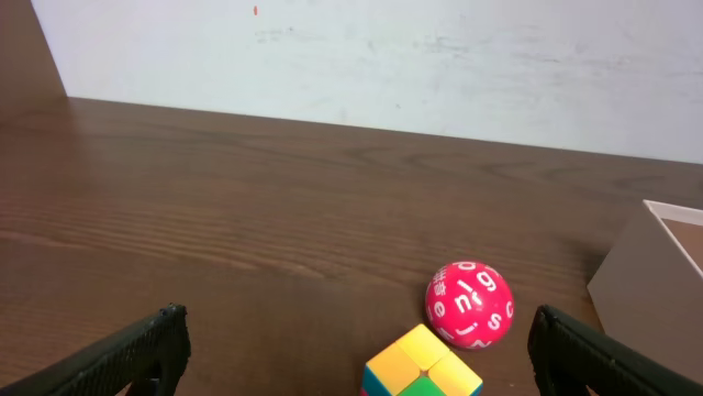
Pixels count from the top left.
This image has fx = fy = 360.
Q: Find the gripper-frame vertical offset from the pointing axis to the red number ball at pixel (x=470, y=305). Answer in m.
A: down 0.101 m
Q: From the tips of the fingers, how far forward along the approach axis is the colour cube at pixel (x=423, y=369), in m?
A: approximately 0.072 m
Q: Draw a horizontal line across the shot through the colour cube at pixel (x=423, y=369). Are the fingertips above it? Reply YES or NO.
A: YES
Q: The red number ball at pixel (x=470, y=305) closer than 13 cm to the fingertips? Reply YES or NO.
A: NO
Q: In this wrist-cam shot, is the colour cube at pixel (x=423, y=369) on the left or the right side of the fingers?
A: right
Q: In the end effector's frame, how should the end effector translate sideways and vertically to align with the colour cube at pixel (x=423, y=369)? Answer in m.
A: right 0.041 m, then down 0.108 m
